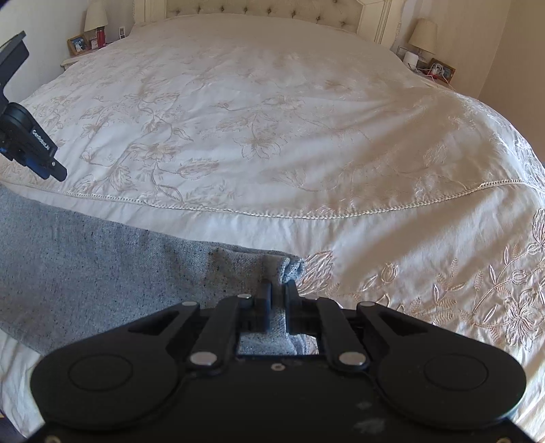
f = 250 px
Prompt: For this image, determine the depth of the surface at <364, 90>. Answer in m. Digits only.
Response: 0.579

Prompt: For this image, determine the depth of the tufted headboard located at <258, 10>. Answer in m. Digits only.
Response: 1.248

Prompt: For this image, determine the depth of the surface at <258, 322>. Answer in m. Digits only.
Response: 0.094

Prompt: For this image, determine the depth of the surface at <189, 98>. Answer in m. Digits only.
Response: 0.469

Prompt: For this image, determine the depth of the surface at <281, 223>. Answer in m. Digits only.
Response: 0.269

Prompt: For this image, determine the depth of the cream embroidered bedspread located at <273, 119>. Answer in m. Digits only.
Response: 0.434

